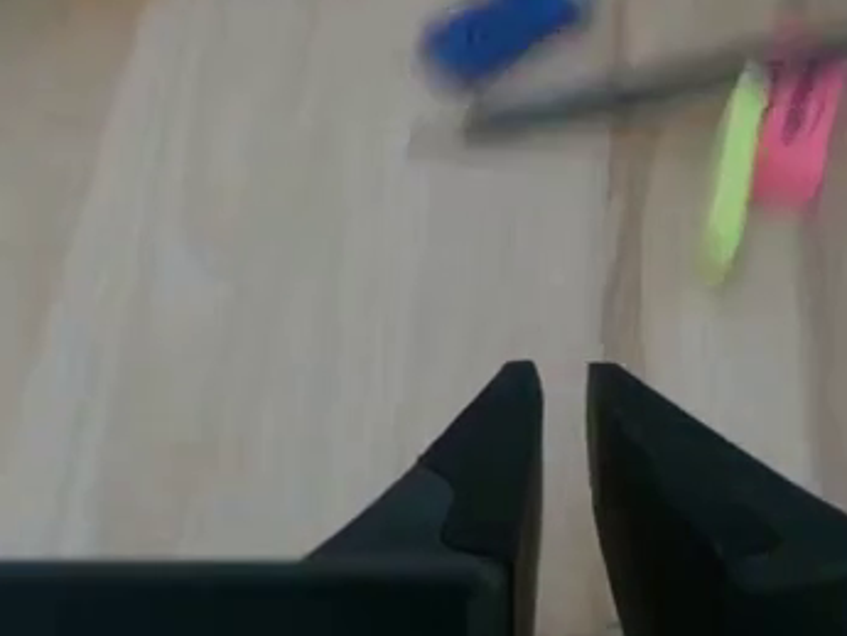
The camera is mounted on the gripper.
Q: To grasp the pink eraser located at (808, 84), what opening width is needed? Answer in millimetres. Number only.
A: 16
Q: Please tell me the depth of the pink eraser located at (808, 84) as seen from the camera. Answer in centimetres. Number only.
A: 20.4
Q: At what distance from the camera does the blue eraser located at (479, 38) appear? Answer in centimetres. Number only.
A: 21.3
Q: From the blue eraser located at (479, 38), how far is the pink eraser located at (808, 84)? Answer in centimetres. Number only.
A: 8.7
